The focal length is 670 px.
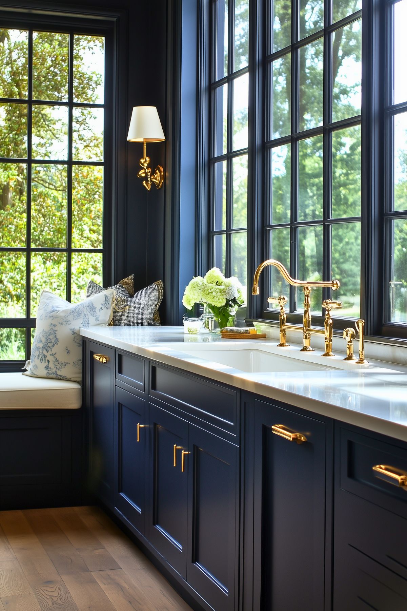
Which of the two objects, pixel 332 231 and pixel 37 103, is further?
pixel 37 103

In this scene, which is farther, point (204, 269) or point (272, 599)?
point (204, 269)

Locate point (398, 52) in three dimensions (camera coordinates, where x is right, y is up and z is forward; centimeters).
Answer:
(69, 90, 240)

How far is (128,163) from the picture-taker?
4.31 m

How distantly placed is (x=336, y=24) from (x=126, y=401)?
183cm

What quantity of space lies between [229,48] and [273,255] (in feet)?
4.15

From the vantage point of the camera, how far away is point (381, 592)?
52.9 inches

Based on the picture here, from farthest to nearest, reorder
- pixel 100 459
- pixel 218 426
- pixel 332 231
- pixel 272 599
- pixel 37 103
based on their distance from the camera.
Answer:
pixel 37 103 > pixel 100 459 > pixel 332 231 > pixel 218 426 > pixel 272 599

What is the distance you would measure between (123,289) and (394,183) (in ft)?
6.99

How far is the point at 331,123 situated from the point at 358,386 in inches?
54.8

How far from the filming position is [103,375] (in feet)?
11.1

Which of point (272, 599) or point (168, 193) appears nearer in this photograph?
point (272, 599)

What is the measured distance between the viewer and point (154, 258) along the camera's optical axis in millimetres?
4297

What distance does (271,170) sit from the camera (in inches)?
129

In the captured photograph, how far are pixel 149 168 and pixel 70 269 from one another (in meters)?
0.81

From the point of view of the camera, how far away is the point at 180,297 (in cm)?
399

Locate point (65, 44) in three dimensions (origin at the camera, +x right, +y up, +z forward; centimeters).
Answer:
(-87, 165, 428)

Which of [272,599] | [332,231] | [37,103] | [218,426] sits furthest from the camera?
[37,103]

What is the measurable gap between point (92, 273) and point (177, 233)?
71cm

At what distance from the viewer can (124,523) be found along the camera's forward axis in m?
3.12

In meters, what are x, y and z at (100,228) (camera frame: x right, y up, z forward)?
(-0.67, 0.50, 4.37)

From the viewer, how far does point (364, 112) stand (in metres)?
2.46

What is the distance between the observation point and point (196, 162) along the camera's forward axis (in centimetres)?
400
